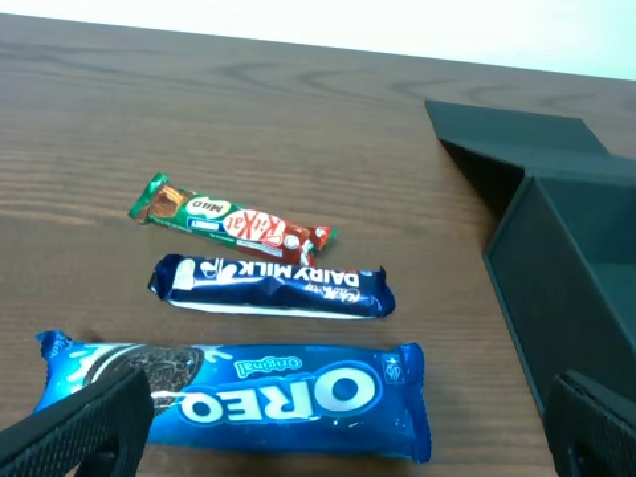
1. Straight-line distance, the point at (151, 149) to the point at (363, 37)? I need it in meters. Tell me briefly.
About 0.344 m, straight-line.
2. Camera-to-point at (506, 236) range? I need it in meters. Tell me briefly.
The camera is 0.292 m from the point at (506, 236).
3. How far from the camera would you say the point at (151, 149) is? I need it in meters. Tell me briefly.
About 0.373 m from the camera.
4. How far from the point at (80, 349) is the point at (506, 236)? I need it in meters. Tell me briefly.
About 0.261 m, straight-line.
